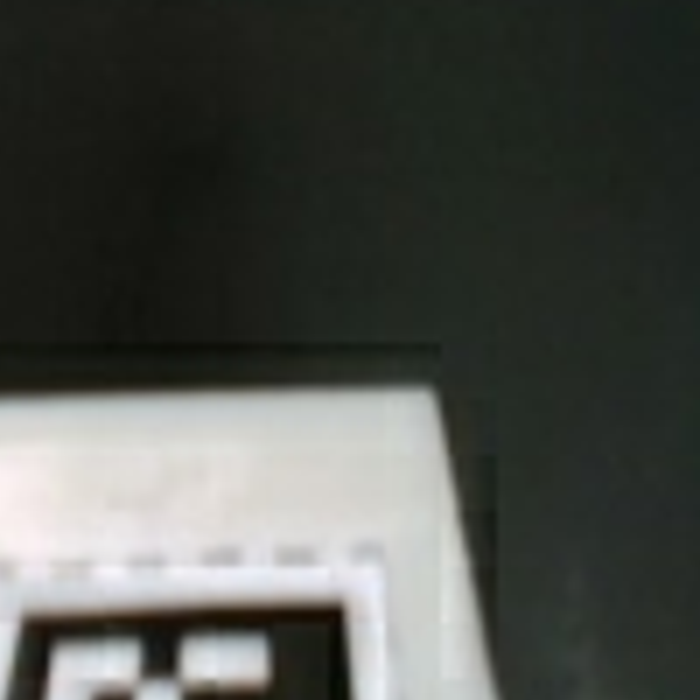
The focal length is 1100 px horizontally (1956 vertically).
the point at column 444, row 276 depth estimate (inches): 5.3
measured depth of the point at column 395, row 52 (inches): 5.0
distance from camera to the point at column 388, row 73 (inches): 5.1
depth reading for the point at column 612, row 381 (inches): 5.5
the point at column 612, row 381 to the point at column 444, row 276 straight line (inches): 0.9
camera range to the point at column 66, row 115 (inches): 5.0
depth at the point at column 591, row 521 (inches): 5.6
